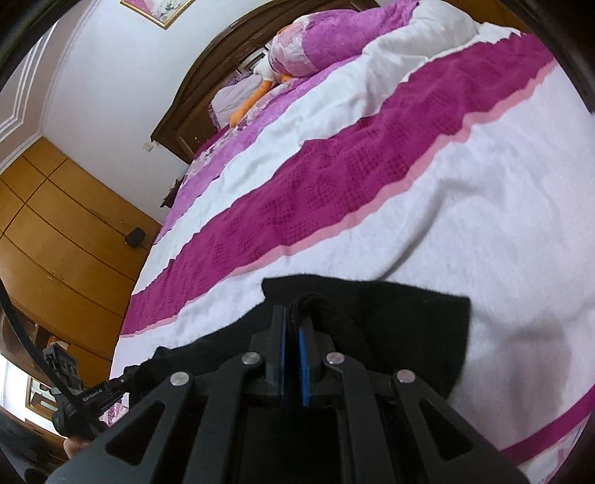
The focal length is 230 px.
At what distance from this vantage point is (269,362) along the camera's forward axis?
79 millimetres

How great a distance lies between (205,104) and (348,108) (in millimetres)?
1637

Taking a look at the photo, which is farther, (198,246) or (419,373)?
(198,246)

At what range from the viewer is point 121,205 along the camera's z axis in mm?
2097

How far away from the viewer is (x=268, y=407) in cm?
6.7

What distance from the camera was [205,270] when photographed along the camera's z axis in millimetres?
336

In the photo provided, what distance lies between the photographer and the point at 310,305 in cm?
11.7

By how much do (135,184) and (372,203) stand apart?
2680 mm

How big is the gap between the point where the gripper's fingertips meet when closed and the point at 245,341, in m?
0.089

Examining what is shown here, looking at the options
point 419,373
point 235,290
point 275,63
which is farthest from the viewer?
point 275,63

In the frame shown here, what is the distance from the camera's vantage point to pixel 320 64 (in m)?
0.522

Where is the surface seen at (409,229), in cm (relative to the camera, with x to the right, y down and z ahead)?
(8.3, -1.7, 13.8)

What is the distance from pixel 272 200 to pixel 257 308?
0.447 ft

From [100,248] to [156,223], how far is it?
2.677 feet

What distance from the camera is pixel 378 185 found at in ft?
0.578

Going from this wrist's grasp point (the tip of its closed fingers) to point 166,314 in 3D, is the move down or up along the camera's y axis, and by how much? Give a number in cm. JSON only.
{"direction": "down", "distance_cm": 7.9}

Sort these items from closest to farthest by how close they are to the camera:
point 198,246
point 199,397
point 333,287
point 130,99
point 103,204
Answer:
point 199,397
point 333,287
point 198,246
point 130,99
point 103,204

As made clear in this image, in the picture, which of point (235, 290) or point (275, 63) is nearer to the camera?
point (235, 290)

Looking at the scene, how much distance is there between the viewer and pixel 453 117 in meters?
0.131

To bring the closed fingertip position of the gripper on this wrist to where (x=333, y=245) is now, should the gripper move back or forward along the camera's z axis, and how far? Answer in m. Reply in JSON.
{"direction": "forward", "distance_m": 0.059}

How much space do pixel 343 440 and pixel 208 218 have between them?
18.80 inches

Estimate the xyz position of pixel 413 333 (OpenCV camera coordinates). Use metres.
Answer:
(0.069, 0.043, 0.107)

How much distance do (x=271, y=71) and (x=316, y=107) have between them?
84.3cm

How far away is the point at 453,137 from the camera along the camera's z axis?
0.416ft

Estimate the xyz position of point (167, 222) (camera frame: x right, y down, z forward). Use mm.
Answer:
(-634, -176, 1078)

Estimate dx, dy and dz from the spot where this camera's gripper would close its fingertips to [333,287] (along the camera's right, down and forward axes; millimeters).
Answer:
(31, -14, 28)

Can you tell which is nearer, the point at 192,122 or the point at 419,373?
the point at 419,373
